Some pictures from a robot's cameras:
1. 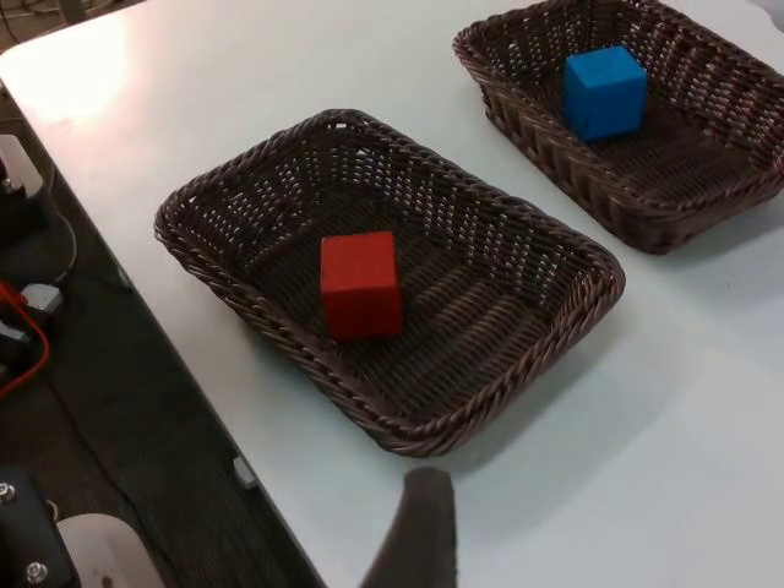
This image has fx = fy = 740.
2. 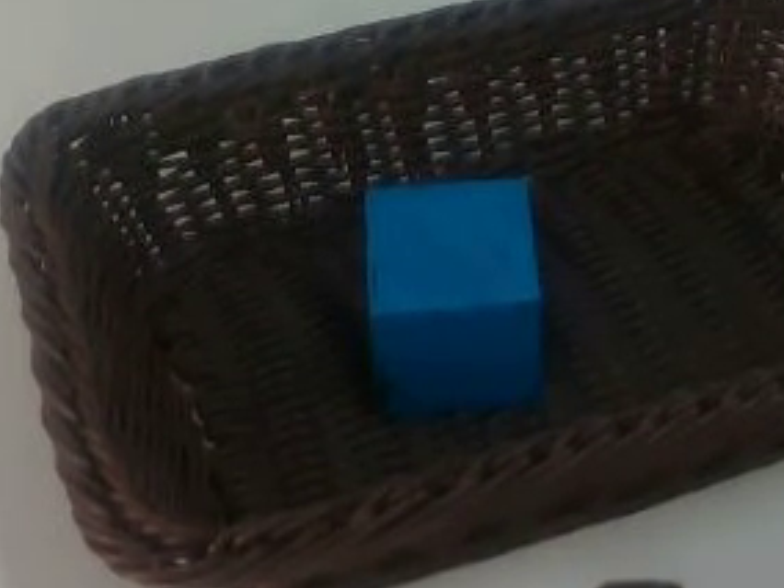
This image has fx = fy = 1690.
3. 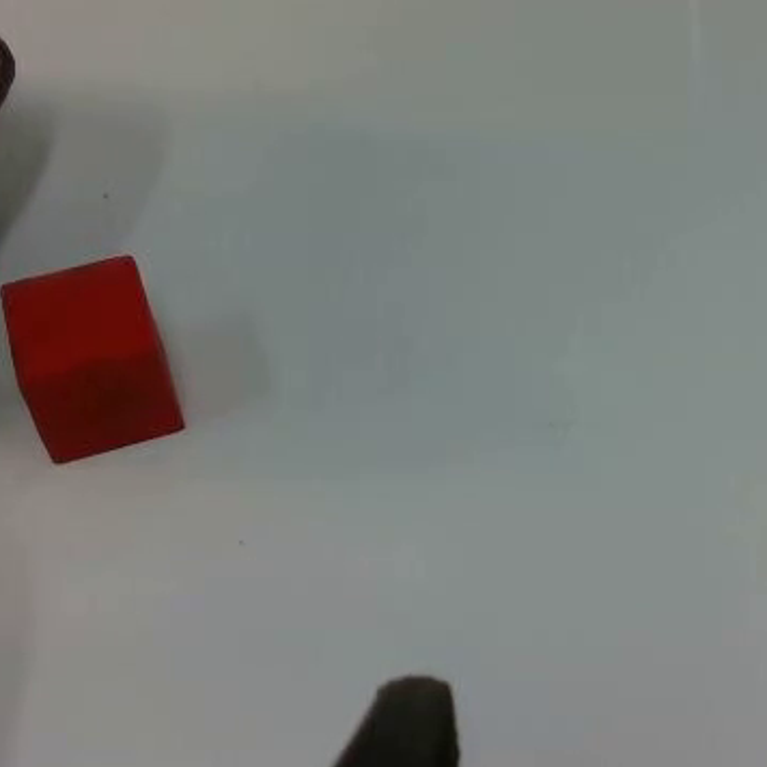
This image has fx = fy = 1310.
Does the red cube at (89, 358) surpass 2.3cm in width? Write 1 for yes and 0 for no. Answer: 1
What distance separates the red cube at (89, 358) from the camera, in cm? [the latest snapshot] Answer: 45.5
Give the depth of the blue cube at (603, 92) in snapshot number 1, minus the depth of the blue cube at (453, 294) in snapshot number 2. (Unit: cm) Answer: 11.0
